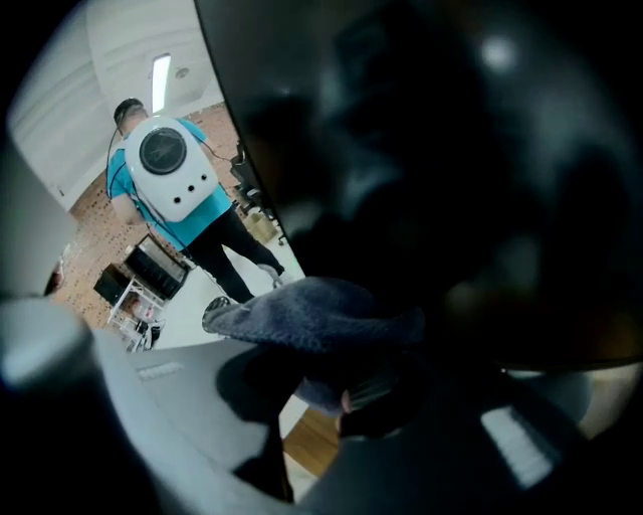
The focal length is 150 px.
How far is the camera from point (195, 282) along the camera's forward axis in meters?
1.996

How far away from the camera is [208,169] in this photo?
0.474m

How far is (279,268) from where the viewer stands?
3.873 feet

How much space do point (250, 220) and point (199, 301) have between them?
51.69 inches

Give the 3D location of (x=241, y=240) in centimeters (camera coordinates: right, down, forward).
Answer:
(-55.5, -7.1, 93.5)

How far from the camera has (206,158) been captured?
46.1 centimetres

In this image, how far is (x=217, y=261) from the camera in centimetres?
86.7

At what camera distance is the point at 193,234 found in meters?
0.649

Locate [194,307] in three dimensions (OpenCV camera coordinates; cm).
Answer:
(-174.2, 74.8, 158.3)

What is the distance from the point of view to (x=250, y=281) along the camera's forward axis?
153.0 centimetres

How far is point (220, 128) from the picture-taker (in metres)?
2.172

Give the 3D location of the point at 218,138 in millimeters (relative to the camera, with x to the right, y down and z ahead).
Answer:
(-2121, -2267, 2221)

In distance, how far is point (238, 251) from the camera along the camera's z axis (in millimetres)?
973
